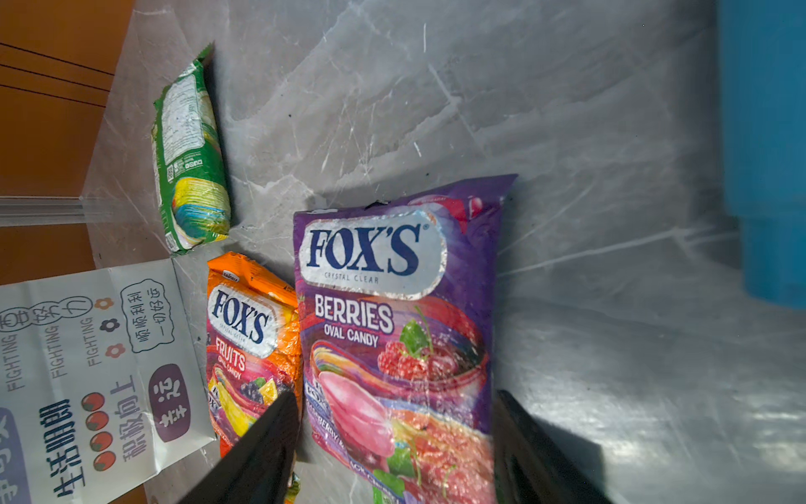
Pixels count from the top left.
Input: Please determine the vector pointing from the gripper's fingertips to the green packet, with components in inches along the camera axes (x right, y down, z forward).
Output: (-6.6, -4.4, 5.5)
